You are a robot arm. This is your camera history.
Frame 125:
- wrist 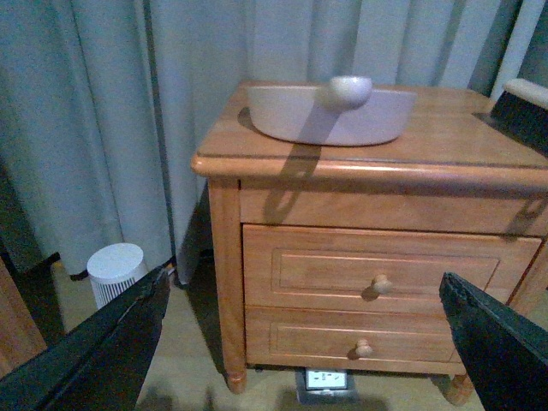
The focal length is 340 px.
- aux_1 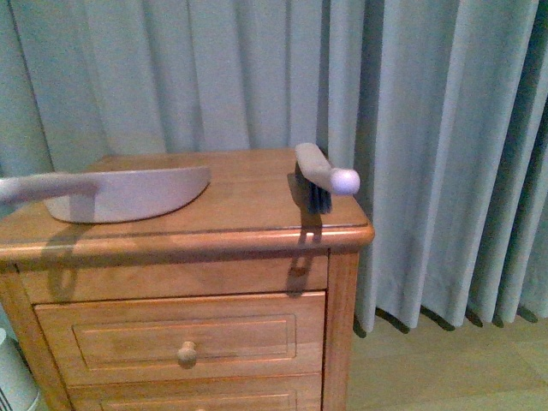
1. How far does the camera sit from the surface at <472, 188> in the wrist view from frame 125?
37.8 centimeters
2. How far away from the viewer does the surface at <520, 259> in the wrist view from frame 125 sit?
43.7 centimeters
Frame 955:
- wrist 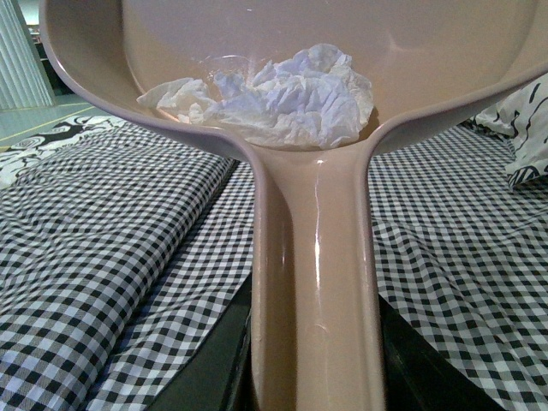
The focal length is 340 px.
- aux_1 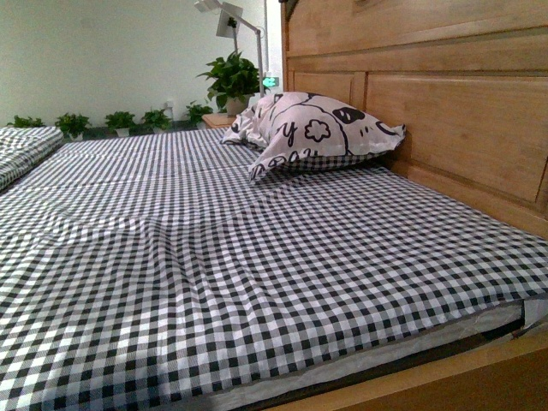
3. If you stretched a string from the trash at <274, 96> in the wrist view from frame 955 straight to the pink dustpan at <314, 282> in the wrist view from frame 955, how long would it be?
8.6 centimeters
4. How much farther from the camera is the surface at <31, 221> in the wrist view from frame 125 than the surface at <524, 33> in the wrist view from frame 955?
65.2 centimeters
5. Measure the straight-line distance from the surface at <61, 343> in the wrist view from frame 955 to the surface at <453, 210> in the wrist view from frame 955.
67.6 centimeters
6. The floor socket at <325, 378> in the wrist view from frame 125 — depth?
63.7 centimeters
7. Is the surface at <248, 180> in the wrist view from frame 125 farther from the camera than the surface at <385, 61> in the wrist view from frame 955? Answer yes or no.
yes
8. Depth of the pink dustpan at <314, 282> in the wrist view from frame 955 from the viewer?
8.5 centimeters
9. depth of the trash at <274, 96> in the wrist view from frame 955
14.1 centimeters
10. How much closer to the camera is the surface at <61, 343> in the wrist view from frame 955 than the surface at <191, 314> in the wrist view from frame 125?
46.7 centimeters
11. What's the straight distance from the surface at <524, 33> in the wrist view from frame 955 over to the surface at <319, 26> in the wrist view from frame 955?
9.0 centimeters
